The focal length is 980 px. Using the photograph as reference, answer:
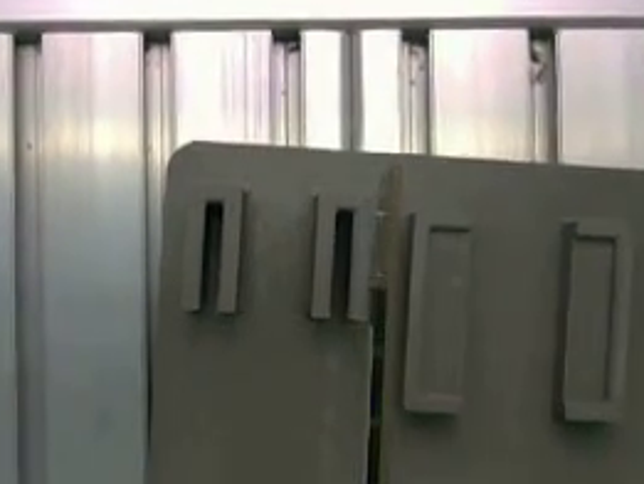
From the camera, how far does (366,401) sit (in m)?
0.29

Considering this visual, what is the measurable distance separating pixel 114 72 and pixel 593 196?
0.495 feet

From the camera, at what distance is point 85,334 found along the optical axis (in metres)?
0.30

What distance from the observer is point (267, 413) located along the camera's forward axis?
11.45 inches

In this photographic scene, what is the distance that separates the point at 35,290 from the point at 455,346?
0.421 ft

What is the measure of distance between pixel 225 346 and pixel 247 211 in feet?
0.13

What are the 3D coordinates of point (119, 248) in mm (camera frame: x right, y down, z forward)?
(-62, 2, 298)

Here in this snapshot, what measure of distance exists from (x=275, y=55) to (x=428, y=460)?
133 millimetres

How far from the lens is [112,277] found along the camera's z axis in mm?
298

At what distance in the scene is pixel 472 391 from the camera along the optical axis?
294mm

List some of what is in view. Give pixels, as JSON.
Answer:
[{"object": "ram", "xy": [371, 406]}]

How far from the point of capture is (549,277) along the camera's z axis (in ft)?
0.96

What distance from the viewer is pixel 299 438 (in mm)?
291

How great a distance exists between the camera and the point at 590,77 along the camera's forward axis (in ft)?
1.00

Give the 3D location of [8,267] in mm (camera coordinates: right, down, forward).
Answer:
(-96, 8, 297)
